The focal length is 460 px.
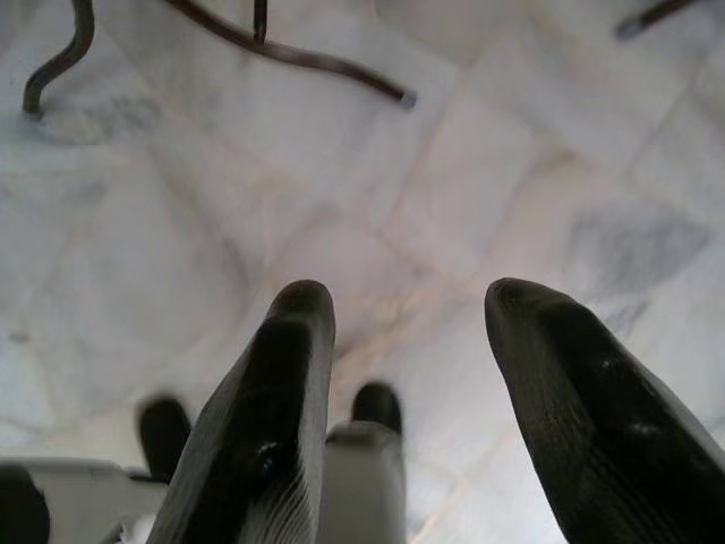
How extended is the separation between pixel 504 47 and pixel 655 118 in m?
0.247

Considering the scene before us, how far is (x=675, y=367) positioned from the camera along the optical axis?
613 millimetres

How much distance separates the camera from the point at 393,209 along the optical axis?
0.683m

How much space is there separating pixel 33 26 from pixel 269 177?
22.45 inches

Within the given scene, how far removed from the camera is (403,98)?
0.685m

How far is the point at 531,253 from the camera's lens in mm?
652

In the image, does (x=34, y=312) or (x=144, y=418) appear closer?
(x=144, y=418)

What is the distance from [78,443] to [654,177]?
0.930 m

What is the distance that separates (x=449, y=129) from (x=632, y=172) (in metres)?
0.269

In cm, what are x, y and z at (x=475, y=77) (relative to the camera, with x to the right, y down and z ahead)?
(17.1, -29.6, 70.7)

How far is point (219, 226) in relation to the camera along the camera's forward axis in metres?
0.708

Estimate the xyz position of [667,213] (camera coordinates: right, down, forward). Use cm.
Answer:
(42.5, -7.7, 64.1)

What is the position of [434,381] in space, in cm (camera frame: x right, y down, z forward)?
(9.7, 15.7, 63.9)

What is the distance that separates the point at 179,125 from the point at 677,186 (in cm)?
76.8

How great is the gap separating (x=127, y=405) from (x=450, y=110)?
66.2cm

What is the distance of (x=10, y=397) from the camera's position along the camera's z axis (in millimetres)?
705

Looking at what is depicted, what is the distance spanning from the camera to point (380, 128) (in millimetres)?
708

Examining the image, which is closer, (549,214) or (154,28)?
(549,214)

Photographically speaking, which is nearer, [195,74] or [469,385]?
[469,385]

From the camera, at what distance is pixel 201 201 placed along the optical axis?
72.0cm

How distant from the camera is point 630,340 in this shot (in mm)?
624
